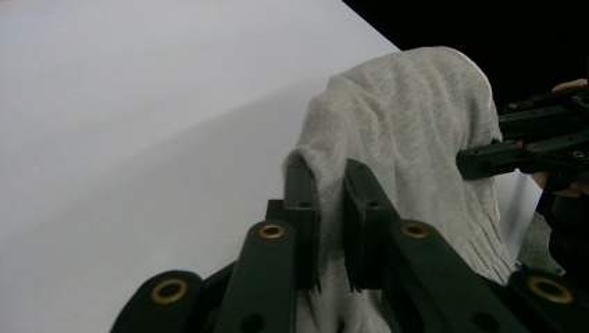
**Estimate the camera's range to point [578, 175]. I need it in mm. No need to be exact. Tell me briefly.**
Looks like 188 mm.

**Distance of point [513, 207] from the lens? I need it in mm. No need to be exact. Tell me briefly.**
Estimated at 352 mm.

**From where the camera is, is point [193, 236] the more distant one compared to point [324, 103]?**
yep

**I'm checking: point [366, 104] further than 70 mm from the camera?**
yep

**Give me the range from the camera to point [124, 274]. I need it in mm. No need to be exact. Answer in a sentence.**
The depth is 187 mm.

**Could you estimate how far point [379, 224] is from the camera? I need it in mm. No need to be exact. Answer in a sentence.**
That's 77 mm.

